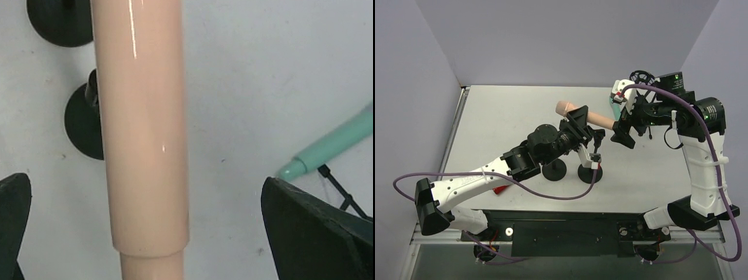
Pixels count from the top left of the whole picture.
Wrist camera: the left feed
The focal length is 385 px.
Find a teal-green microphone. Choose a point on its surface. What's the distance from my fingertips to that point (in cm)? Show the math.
Where the fingertips would meet: pixel (145, 185), depth: about 14.9 cm
Teal-green microphone: pixel (349, 135), depth: about 55.4 cm
Ahead = object depth - fingertip depth = 55.4 - 14.9 = 40.5 cm
Right of the fingertips: about 29.0 cm
Down from the fingertips: about -1.9 cm
Distance = sqrt(ahead^2 + right^2 + down^2) = sqrt(40.5^2 + 29.0^2 + (-1.9)^2) = 49.8 cm
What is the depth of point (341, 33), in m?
0.587
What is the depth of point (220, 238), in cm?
55.2
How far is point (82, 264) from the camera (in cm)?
51.8
